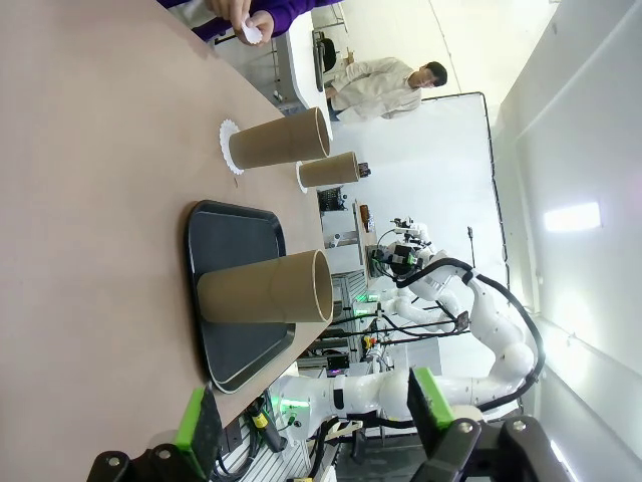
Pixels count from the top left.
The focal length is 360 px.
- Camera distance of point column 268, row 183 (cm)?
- 76.7cm
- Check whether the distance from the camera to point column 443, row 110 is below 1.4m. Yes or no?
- no
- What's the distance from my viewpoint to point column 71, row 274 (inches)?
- 10.0in
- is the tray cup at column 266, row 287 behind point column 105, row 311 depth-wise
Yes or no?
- yes
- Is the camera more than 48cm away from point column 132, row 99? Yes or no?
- no
